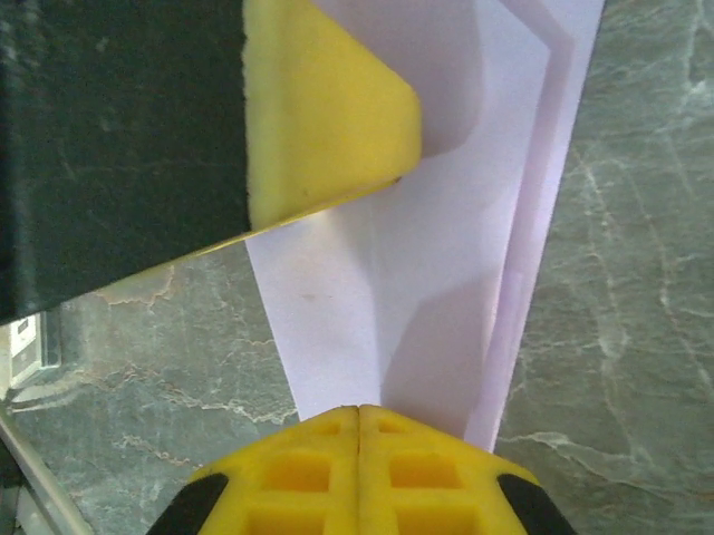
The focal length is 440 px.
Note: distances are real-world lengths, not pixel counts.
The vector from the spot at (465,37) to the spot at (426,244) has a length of 4.9cm.
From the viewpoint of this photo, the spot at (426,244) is 10.5cm away.
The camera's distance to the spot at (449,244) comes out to 10.1cm.
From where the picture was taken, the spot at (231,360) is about 14.9cm away.
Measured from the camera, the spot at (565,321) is 8.4cm away.
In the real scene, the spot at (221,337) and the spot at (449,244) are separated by 9.2cm, point to point.
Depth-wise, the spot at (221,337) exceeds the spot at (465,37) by 5.2cm.
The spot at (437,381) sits 10.1cm from the camera.
